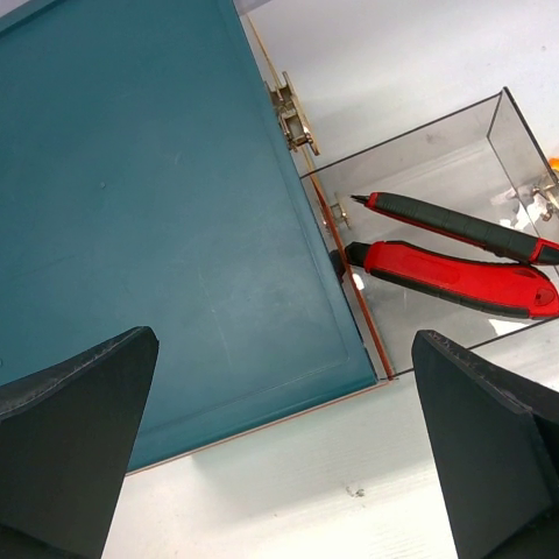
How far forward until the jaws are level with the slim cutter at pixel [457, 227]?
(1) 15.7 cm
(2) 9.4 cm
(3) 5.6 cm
(1) 15.7 cm
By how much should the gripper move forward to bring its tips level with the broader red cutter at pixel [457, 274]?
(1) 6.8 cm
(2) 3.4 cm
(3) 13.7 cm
(3) 13.7 cm
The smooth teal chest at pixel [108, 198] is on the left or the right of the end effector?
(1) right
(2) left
(2) left
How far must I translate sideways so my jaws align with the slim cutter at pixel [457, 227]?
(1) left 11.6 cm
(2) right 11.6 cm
(2) right 11.6 cm
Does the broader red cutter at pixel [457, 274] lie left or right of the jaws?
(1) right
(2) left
(1) right
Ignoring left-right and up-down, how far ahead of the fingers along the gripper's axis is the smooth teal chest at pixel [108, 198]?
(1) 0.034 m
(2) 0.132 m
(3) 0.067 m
(2) 0.132 m
